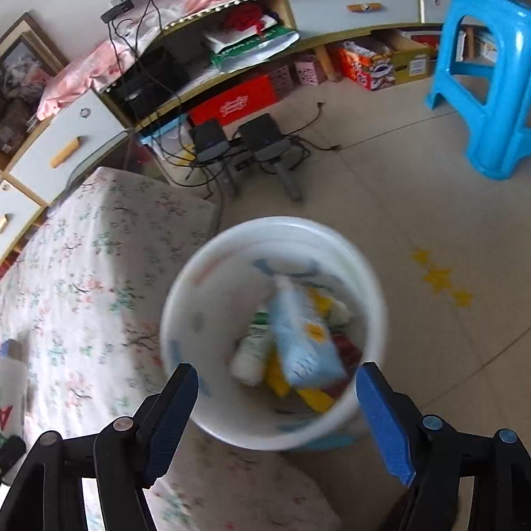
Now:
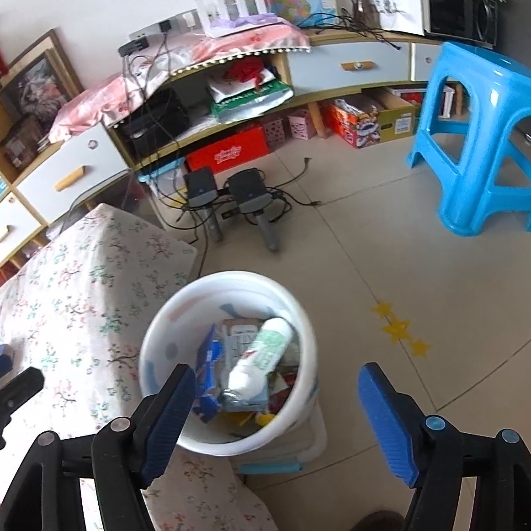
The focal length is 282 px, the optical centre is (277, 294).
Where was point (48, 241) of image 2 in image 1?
[46, 219]
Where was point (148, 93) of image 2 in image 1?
[140, 51]
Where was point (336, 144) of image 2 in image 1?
[348, 88]
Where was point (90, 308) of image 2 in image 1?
[96, 284]
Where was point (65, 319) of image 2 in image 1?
[69, 301]
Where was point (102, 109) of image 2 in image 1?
[91, 75]
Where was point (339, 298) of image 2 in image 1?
[374, 247]
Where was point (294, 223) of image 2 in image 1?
[315, 169]
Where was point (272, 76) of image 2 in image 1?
[273, 22]
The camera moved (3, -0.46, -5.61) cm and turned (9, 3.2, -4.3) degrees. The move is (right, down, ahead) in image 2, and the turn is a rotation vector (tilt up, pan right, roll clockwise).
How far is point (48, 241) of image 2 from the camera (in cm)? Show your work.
Match in image 1: (46, 219)
Lens distortion: too large to triangulate
Depth by eye: about 79.5 cm
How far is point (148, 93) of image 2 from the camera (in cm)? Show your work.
Match in image 1: (140, 51)
Lens distortion: too large to triangulate
Depth by eye: about 56.0 cm
